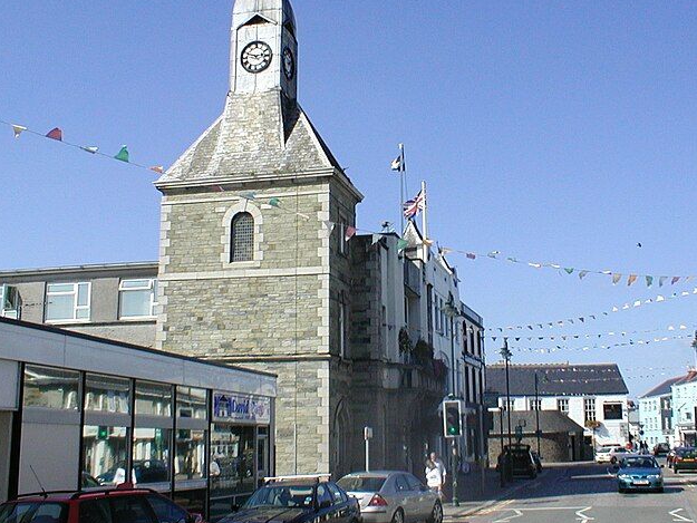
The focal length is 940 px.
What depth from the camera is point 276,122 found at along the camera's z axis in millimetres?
36809

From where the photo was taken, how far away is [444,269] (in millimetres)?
55302

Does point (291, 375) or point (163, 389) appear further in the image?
point (291, 375)

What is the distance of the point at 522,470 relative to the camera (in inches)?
2002

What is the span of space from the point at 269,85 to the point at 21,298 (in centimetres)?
1362

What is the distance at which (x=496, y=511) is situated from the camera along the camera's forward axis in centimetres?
2867

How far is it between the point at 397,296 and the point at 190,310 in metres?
9.93

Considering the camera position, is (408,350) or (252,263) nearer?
(252,263)

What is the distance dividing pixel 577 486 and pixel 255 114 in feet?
70.5

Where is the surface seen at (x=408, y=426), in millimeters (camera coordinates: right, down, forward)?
(2522, 6901, 39623)

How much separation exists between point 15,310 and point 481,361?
121ft

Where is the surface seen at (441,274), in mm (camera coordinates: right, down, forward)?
(5318, 766, 54129)

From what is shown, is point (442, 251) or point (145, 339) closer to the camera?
point (442, 251)

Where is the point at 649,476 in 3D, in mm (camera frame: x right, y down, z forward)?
(11084, 7920, 34720)

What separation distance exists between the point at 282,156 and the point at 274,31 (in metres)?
5.32

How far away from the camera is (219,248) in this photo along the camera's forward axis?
115 ft

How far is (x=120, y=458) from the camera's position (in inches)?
745

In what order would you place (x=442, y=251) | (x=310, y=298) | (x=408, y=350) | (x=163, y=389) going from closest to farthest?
(x=163, y=389), (x=442, y=251), (x=310, y=298), (x=408, y=350)

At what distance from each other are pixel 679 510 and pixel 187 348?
57.7 feet

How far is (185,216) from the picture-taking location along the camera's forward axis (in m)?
35.5

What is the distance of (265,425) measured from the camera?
86.6 feet

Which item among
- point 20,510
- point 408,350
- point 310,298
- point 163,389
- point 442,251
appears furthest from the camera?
point 408,350

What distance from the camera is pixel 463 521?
25.1 metres
